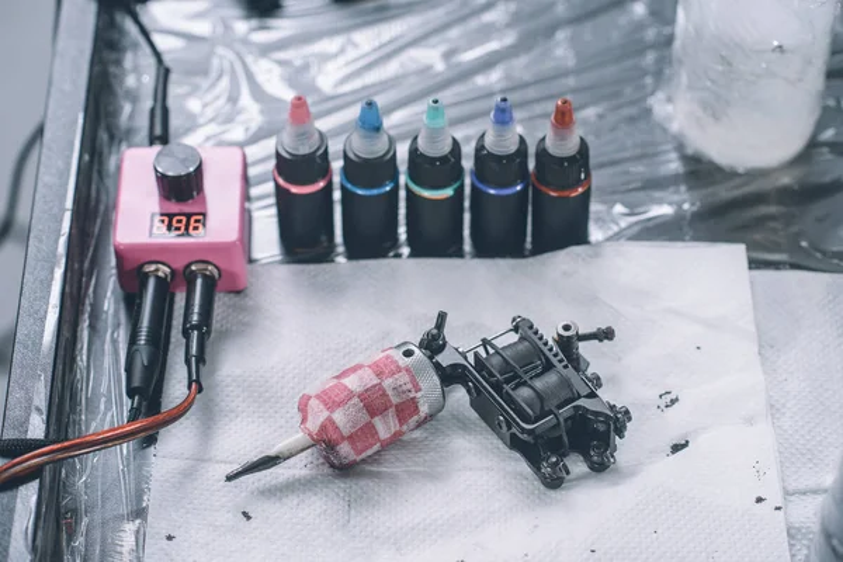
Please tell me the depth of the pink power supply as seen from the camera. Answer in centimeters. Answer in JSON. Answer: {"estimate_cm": 88.3}
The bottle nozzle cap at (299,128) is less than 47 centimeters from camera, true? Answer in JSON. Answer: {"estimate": false}
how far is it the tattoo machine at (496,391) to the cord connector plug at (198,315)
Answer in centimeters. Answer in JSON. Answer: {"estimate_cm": 13.6}
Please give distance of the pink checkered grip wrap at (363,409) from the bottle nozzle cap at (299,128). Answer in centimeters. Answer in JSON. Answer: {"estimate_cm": 13.2}
